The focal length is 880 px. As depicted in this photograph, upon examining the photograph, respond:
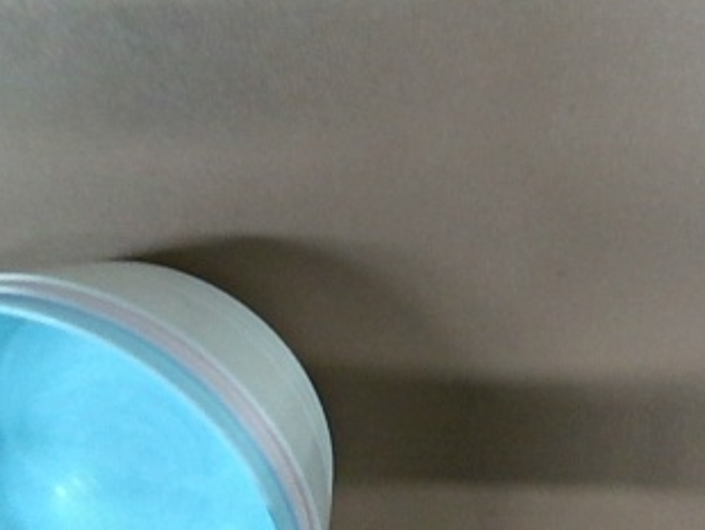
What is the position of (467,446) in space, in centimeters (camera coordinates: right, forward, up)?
(2.9, 21.8, -4.5)

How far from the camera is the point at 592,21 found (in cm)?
18.1

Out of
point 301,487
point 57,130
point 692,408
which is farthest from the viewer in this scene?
point 57,130

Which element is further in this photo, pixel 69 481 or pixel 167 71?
pixel 69 481

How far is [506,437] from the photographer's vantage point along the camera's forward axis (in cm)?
21.5

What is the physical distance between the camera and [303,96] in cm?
20.3

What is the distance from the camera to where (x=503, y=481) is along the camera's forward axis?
218 millimetres

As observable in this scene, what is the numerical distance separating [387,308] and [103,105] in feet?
0.270

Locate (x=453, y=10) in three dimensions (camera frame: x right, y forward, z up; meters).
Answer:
(0.022, 0.189, 0.055)

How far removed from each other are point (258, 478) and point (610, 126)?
10.3 cm

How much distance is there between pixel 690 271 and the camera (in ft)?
0.626

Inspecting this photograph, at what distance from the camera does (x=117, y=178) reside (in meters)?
0.220

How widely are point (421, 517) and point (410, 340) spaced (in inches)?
1.95

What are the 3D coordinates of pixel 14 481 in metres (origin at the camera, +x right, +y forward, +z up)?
(-0.086, 0.238, -0.055)

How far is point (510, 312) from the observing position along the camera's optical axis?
0.205m

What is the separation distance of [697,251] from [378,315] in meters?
0.076

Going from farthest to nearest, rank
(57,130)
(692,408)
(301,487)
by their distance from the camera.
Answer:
(57,130), (692,408), (301,487)

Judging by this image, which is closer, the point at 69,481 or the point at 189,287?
the point at 189,287

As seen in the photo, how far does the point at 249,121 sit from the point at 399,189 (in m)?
0.038

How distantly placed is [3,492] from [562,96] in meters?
0.172

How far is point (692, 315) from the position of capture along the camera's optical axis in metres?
0.194

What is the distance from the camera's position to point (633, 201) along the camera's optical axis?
0.190 meters

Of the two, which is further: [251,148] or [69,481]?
[69,481]
